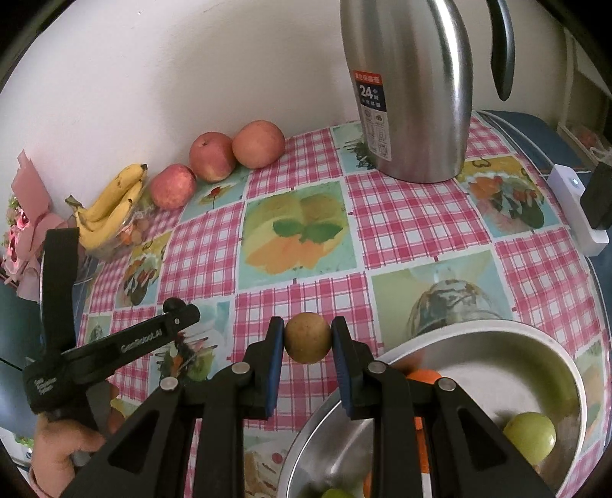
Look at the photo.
The brown fruit located at (308, 341) has a depth from the camera of 4.2 inches.
In camera coordinates, pixel (137, 295) has a depth of 10.6 inches.
Pixel (327, 278) is at a depth of 7.8 inches.
The depth of pixel (234, 212) is 10.8 inches.
The distance of pixel (137, 295) from the brown fruit located at (308, 341) is about 11.3 inches.
The segment joining pixel (327, 278) and pixel (296, 210) has a length of 3.4 inches.
